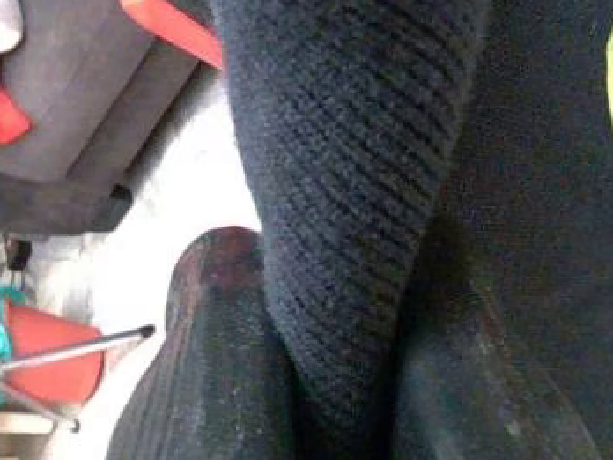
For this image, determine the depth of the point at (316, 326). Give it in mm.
Approx. 62 millimetres
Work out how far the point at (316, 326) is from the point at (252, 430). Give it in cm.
Approx. 1.1 centimetres
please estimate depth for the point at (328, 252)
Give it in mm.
Approx. 60 millimetres
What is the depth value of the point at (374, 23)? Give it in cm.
Approx. 5.4 centimetres
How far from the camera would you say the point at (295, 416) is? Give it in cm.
Approx. 6.6 centimetres
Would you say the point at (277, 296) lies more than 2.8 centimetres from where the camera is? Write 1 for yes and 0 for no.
1
